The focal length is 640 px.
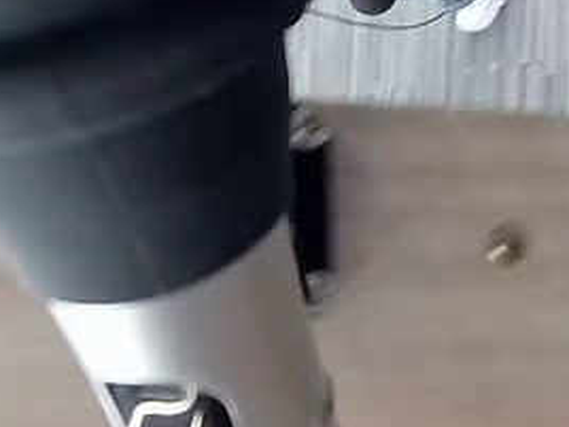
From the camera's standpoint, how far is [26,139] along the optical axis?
54 mm

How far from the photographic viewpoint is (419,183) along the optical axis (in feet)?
0.439

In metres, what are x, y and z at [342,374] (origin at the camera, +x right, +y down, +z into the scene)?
(0.012, 0.033, 0.137)

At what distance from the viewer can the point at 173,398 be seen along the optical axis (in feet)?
0.226

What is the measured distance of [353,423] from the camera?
13.9cm

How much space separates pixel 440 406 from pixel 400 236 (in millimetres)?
39

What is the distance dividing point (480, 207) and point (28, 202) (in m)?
0.102

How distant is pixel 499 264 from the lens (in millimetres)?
142

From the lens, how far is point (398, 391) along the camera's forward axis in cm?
14.2

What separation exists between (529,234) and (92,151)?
0.109m

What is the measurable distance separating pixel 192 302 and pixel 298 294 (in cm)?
1.5

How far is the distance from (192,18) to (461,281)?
0.104m

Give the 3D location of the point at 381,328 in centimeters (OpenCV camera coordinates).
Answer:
(2.0, 2.4, 13.9)

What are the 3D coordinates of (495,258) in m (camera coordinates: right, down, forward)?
(0.045, 0.009, 0.141)

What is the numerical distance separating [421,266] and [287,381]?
71mm

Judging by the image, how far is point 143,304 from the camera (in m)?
0.064

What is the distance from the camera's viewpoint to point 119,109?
53 millimetres

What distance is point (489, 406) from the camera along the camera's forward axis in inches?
5.79
